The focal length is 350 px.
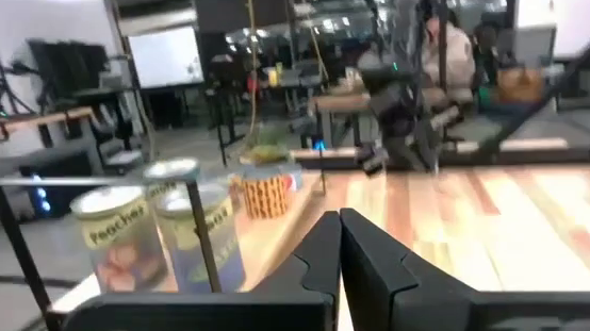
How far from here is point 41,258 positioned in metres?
2.247

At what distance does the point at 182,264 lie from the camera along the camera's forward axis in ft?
1.029

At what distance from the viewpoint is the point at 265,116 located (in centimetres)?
388.5

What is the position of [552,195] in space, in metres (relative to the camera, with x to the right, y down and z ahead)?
(0.420, 0.049, 0.545)

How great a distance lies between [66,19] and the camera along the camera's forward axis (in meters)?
3.935

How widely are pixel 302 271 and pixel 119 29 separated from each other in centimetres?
521.7

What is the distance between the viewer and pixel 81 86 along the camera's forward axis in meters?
3.780

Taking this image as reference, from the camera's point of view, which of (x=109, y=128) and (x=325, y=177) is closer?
(x=325, y=177)

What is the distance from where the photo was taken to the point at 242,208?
53.1 cm

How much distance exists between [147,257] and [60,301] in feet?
0.348

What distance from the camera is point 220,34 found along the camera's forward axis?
422.9 centimetres

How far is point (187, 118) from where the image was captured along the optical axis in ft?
15.332

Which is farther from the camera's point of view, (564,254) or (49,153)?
(49,153)

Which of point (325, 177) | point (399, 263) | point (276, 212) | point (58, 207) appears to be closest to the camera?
point (399, 263)

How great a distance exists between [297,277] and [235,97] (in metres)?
3.999

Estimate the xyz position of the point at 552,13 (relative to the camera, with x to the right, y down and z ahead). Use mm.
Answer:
(2647, -1567, 3425)

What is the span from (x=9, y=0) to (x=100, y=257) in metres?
4.432

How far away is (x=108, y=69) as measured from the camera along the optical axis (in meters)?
4.013

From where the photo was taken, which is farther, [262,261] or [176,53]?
[176,53]

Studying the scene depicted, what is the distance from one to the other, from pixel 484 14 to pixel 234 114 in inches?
119.50

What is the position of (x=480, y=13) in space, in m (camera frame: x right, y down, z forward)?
(2.090, -1.712, 3.778)

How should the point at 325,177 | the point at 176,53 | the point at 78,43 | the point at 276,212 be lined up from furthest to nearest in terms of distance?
the point at 176,53, the point at 78,43, the point at 325,177, the point at 276,212

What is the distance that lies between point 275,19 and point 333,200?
3.887 m
